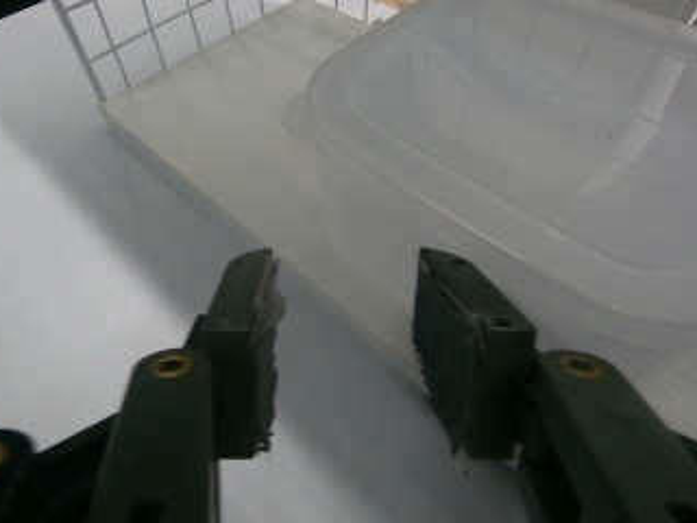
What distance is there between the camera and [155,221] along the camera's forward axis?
0.702 feet

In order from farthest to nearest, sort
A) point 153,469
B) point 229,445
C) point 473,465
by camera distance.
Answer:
point 473,465 → point 229,445 → point 153,469

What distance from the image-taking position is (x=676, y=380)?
15.5 centimetres

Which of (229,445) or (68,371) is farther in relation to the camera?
(68,371)

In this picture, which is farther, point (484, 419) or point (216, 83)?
point (216, 83)

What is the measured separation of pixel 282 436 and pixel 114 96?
0.201 meters

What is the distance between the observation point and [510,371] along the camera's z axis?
0.078 m

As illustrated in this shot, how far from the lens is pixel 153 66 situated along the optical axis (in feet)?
0.912

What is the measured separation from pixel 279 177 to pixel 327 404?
99 millimetres

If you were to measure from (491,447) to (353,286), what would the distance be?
100 millimetres

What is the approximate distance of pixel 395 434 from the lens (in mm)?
161

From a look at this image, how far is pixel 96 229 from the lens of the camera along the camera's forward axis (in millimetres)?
210

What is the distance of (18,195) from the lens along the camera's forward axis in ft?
0.732

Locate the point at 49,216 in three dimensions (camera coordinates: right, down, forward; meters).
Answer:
(-0.144, -0.022, 0.215)

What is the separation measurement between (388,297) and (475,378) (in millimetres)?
95

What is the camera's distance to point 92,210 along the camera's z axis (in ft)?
0.713

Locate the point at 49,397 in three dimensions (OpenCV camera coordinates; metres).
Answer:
(-0.111, 0.050, 0.165)

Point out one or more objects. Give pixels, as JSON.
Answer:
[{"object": "translucent plastic container", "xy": [554, 164]}]
